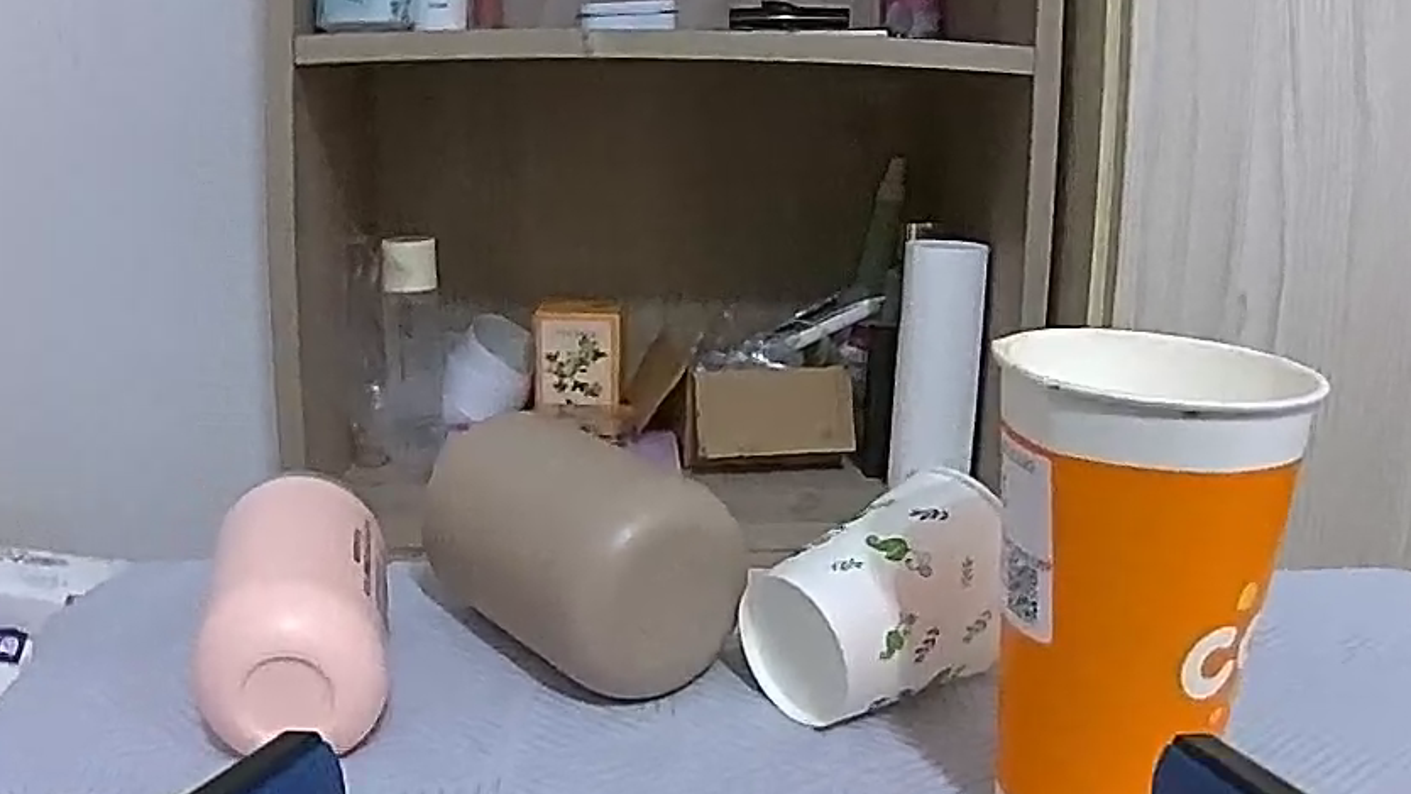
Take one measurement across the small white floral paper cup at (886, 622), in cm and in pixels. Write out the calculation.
Physical span ≈ 5.8 cm
Endpoints: (850, 520), (911, 693)
Apparent span = sqrt((911 - 850)^2 + (693 - 520)^2) = 183 px
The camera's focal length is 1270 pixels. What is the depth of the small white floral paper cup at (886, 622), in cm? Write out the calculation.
Distance = focal length * physical span / apparent span = 1270 * 5.8 / 183 = 40.3 cm
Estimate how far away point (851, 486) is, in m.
0.897
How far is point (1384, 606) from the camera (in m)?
0.494
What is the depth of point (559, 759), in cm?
37.1
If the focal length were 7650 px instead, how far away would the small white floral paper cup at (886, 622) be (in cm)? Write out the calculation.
Distance = focal length * physical span / apparent span = 7650 * 5.8 / 183 = 242.5 cm
